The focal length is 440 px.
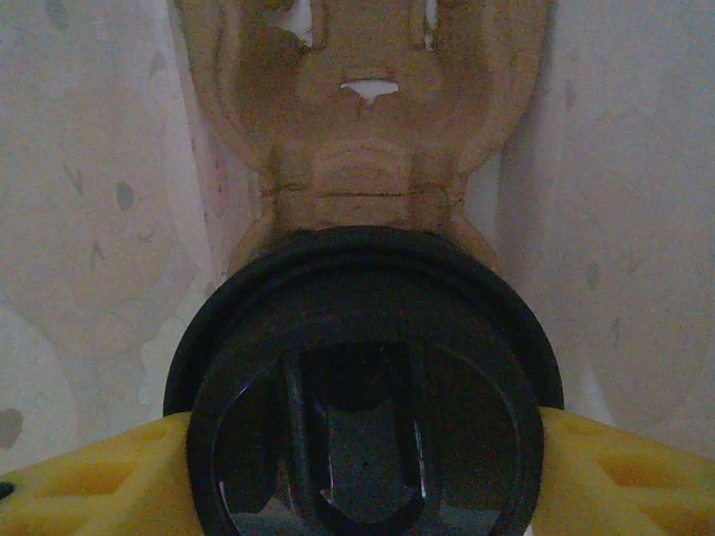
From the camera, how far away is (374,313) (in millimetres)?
70

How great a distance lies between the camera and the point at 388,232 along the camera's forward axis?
8.7cm

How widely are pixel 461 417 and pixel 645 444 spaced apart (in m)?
0.031

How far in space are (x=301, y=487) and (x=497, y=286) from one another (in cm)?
5.2

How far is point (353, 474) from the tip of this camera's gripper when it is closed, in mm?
18

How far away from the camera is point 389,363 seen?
73 mm

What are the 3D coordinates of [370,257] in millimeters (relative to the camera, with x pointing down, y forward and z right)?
(-2, 87, 2)

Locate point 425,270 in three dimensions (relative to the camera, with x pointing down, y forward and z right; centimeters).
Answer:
(0.0, 8.7, 1.3)

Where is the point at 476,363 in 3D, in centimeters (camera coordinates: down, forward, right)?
(1.6, 7.3, 2.0)

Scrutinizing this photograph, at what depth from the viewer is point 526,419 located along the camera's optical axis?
0.251 feet

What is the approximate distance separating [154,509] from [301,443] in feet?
0.084

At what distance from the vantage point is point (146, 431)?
0.082m

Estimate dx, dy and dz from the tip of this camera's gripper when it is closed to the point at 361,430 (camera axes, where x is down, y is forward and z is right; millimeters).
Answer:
(-8, -19, -1)

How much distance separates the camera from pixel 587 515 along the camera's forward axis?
0.066 meters

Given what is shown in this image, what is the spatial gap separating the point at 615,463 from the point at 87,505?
79 millimetres

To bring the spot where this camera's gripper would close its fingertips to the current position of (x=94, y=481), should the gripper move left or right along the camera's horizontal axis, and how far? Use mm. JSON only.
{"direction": "left", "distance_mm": 45}

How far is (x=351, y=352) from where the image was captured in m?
0.074

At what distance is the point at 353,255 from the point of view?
87 millimetres

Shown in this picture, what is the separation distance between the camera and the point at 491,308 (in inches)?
3.52

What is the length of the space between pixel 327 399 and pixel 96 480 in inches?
1.58
